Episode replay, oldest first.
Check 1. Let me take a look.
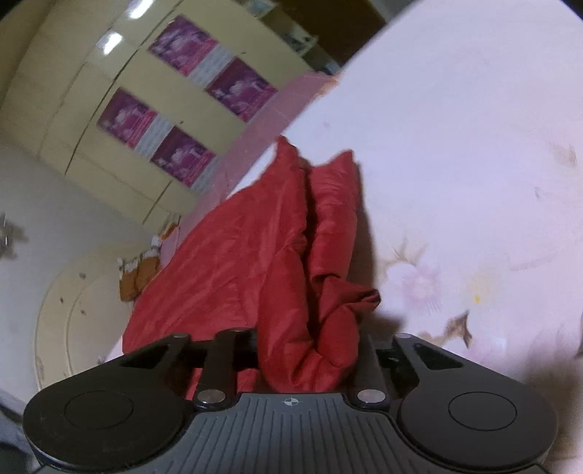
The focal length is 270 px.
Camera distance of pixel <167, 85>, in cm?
approx. 165 centimetres
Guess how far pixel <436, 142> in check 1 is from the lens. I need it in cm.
approx. 17 centimetres
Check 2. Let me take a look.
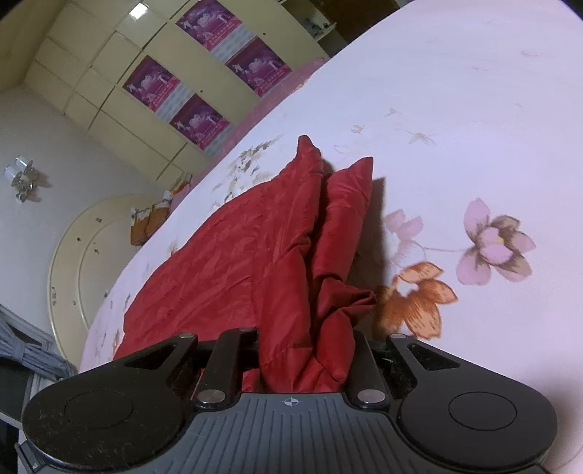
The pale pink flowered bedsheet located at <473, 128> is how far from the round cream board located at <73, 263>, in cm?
approx. 191 centimetres
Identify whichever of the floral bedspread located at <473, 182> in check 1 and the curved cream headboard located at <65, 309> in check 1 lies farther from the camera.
the curved cream headboard
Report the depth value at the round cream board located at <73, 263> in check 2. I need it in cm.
approx. 131 centimetres
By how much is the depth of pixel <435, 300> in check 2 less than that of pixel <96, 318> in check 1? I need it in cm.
117 centimetres
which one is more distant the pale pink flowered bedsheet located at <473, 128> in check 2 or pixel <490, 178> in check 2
the pale pink flowered bedsheet located at <473, 128> in check 2
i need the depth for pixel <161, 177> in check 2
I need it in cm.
approx. 241 centimetres
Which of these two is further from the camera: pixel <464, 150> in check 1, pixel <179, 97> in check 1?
pixel <179, 97> in check 1
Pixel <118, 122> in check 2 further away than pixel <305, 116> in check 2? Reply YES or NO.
YES
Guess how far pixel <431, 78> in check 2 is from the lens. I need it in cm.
approx. 24 centimetres
